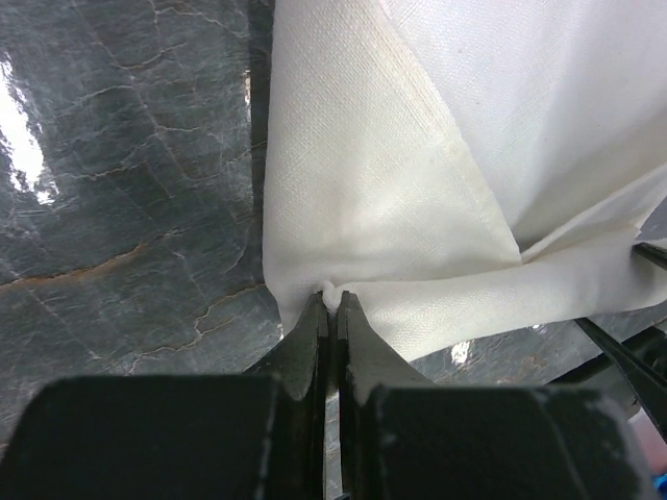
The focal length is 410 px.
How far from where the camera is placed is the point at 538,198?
20.0 cm

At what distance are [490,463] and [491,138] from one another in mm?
162

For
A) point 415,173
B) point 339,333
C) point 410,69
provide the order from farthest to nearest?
1. point 415,173
2. point 410,69
3. point 339,333

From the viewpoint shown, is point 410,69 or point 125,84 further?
point 410,69

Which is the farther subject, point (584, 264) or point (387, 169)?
point (584, 264)

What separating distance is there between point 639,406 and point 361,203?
0.448 meters

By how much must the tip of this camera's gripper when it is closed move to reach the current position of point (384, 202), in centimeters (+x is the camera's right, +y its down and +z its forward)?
(1.9, -3.7, 0.7)

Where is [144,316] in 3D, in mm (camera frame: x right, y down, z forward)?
(-66, 22, 137)

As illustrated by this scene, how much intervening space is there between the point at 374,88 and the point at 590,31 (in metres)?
0.106

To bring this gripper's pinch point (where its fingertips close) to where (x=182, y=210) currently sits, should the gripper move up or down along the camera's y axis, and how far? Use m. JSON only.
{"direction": "up", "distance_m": 0.031}

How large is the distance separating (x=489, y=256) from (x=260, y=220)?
109 mm

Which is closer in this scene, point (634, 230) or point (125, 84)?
point (125, 84)

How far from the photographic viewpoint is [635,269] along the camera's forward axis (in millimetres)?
222

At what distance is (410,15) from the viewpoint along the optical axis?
13.2 centimetres

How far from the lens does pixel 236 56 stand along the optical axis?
117mm

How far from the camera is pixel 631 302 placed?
8.94 inches

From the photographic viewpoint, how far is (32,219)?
110mm

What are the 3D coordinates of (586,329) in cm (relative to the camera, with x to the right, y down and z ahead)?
(13.5, 4.3, 22.1)

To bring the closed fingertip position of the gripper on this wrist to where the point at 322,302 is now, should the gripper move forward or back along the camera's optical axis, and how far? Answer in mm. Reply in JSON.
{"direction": "back", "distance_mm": 18}

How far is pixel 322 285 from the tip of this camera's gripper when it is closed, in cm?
0.8

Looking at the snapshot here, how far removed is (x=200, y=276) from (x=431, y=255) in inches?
3.77

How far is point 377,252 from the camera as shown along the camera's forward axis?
16.5 centimetres

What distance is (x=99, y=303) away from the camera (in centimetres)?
12.8

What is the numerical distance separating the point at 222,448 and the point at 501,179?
0.178 meters

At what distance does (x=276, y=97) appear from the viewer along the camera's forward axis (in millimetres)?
125

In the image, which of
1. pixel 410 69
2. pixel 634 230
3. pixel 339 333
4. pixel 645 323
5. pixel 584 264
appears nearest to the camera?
pixel 339 333

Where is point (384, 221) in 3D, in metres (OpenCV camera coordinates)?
(0.017, -0.012, 0.160)
